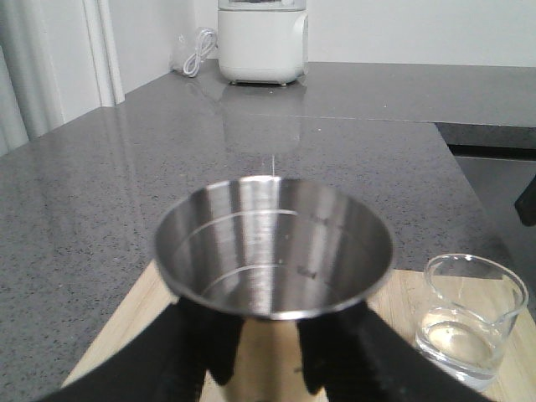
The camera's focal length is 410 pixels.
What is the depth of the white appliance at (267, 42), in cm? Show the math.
True size ≈ 20.9 cm
Opposite edges: (217, 42), (306, 42)
Apparent size = 306 - 217 = 89 px
Distance from the camera = focal length × true size / apparent size = 410 × 20.9 / 89 = 96.3 cm
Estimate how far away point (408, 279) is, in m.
0.32
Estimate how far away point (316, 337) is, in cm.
7.3
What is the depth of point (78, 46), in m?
0.74
